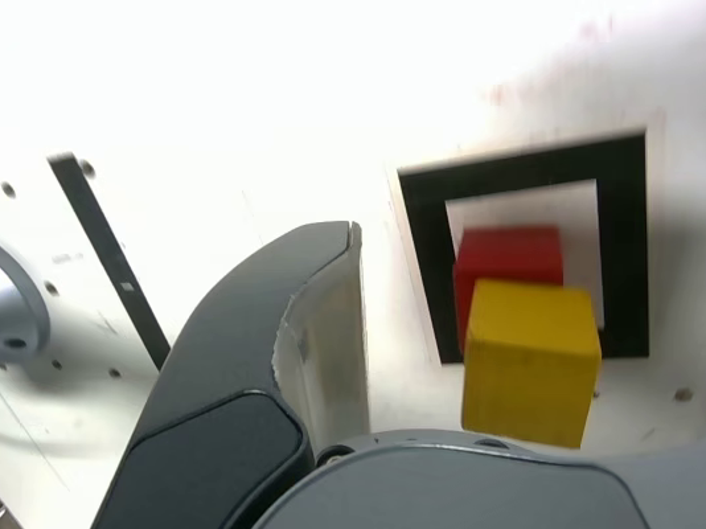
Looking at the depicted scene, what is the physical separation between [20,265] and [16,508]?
31.5 cm

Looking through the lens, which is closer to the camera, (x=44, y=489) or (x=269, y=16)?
(x=269, y=16)

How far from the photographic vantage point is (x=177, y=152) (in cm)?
25.6

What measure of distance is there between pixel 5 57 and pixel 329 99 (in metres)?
0.172

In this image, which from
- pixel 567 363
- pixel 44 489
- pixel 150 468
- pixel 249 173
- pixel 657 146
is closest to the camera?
pixel 150 468

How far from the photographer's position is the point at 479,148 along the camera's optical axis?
0.702ft

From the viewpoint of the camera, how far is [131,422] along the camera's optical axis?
1.231ft

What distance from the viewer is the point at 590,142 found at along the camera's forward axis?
0.658 ft

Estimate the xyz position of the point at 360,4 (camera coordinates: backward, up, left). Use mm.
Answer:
(-202, 101, -3)

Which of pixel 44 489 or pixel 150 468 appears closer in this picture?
pixel 150 468

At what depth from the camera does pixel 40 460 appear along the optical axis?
0.441 m

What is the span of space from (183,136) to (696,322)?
249 millimetres

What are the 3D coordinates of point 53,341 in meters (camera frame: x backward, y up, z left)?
(-0.357, -0.054, 0.209)

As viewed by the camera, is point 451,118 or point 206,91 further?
point 206,91

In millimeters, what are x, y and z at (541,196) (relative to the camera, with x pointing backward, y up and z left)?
(-216, 28, -79)

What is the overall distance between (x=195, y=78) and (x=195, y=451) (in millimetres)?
207

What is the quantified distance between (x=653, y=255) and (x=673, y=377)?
0.065 metres

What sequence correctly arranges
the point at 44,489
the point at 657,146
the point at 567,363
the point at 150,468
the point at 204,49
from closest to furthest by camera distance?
1. the point at 150,468
2. the point at 567,363
3. the point at 657,146
4. the point at 204,49
5. the point at 44,489

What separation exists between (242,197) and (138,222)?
0.070 meters

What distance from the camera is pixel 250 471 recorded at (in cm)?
6.4

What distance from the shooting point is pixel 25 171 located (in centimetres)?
29.1

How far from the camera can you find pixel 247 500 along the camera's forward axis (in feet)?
0.199

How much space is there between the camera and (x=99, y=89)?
0.827 feet
